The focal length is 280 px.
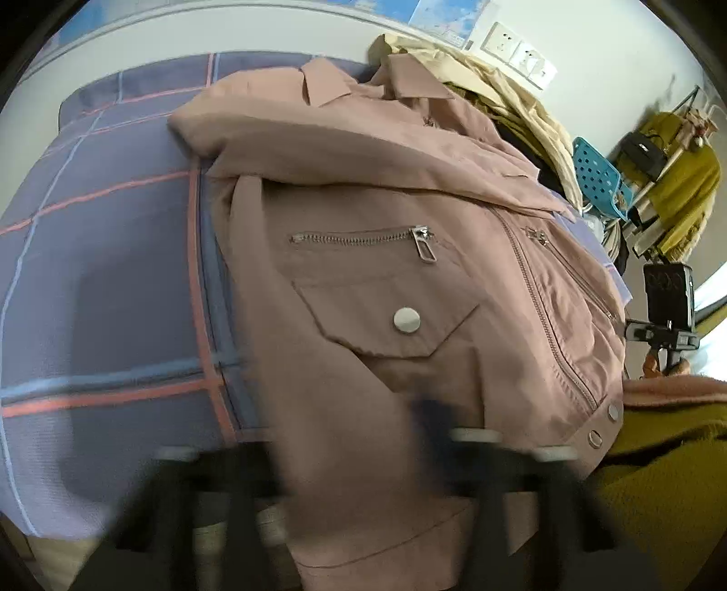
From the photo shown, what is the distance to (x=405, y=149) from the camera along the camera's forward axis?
18.7cm

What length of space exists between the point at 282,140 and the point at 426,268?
13.0 centimetres

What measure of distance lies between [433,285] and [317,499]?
128 millimetres

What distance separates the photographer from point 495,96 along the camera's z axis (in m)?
0.330

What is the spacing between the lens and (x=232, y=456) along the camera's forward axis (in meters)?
0.077

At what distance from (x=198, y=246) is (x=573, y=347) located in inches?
11.64

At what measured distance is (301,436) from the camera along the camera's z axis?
3.85 inches

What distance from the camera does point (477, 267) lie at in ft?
0.618

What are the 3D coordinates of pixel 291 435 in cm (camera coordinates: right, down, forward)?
(-2.9, 5.0, 9.7)

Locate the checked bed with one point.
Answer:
(100, 282)

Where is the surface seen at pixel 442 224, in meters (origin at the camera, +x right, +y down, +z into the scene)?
(0.059, -0.063, 0.199)

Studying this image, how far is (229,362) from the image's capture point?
11.8 centimetres

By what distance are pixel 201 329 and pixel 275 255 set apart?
5.8 centimetres

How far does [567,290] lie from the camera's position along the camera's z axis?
226 millimetres

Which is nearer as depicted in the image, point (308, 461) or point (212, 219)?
point (308, 461)

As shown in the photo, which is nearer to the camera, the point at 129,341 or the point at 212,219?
the point at 129,341

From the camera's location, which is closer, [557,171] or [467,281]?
[467,281]

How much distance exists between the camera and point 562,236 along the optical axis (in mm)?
267

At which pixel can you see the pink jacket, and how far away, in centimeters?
(400, 291), 15.5 centimeters
